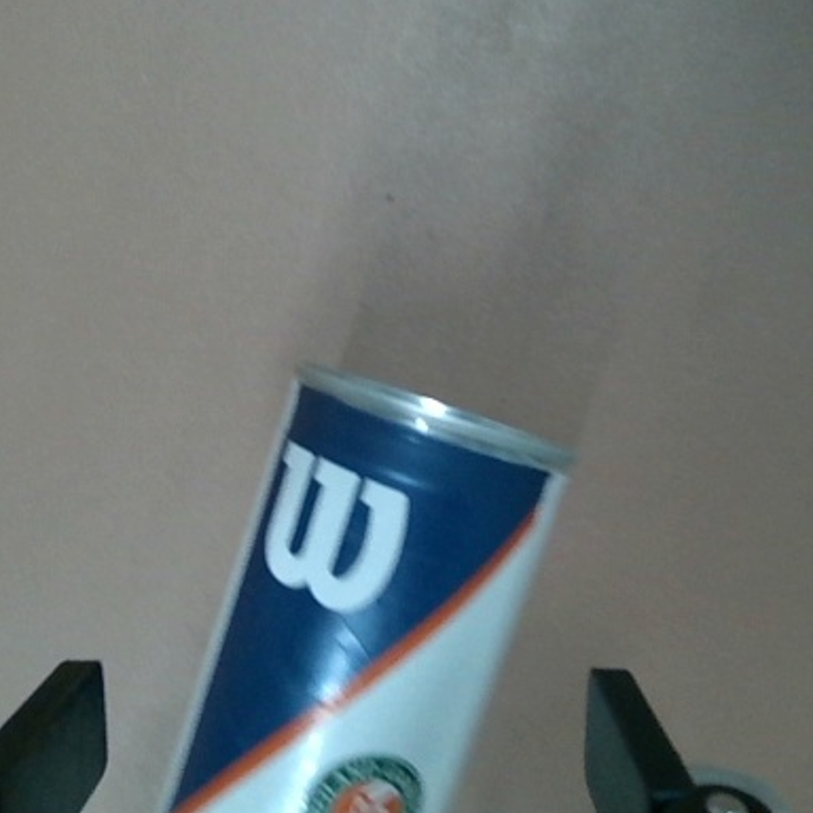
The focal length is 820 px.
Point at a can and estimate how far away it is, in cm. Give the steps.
Location: (403, 507)
Endpoints: (218, 630), (479, 712)
Apparent size = sqrt((479 - 218)**2 + (712 - 630)**2) = 274 px
True size ~ 6.6 cm
Distance = focal length * true size / apparent size = 820 * 6.6 / 274 = 19.8 cm
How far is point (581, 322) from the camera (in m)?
0.250
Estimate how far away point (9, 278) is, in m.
0.254
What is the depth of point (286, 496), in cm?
19.3
